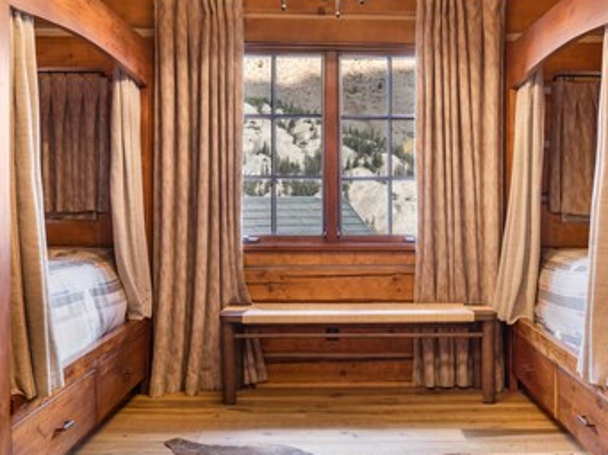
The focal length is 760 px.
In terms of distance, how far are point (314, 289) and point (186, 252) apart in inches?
32.4

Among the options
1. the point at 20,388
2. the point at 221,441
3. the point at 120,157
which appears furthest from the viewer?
the point at 120,157

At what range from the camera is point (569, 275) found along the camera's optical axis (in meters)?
3.74

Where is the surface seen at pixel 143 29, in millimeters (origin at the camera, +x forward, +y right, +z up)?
(4757, -978, 1220)

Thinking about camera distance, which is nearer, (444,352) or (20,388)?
(20,388)

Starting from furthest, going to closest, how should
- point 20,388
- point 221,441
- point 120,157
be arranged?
point 120,157 > point 221,441 > point 20,388

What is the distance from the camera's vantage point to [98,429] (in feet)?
12.9

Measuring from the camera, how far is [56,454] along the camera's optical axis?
3.16 m

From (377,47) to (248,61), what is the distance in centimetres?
82

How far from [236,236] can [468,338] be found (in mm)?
1518

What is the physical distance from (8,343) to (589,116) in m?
3.61

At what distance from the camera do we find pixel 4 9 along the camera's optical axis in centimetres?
255

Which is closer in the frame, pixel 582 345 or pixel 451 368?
pixel 582 345

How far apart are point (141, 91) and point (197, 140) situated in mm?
461

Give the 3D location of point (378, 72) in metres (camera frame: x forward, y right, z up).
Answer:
(4.83, 0.48, 1.00)

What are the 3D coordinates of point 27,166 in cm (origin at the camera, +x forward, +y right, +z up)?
(278, -97, 22)

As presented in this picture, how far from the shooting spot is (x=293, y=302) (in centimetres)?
476

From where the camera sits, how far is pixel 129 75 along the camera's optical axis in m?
4.46

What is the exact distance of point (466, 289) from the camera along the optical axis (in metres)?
4.59

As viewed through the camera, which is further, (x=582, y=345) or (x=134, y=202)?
(x=134, y=202)

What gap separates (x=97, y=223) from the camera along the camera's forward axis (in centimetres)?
488

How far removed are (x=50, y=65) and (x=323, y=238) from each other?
6.45 feet

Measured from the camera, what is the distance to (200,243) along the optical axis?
4.59 m
